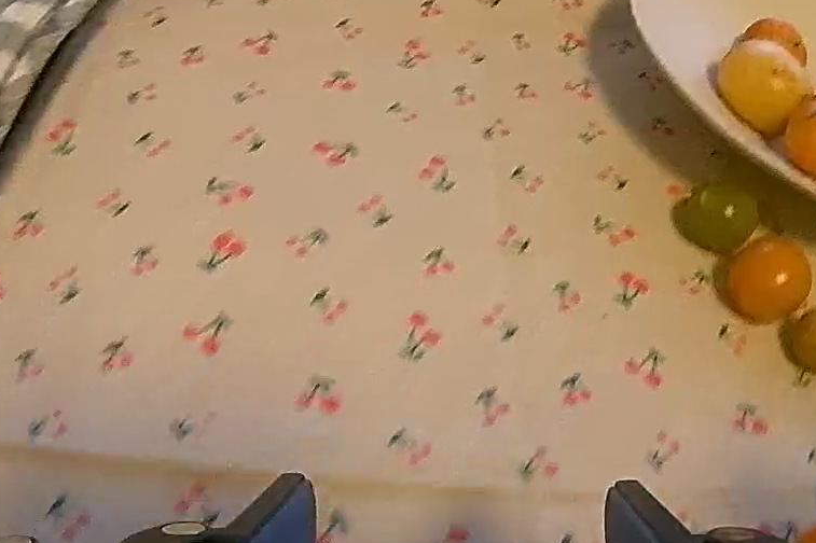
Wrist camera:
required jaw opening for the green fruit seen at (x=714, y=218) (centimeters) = 3
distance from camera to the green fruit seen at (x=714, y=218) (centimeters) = 31
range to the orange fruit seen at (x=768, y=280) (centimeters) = 29
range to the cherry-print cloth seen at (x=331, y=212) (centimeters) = 30
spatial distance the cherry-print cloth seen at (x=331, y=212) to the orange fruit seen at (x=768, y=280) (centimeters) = 17
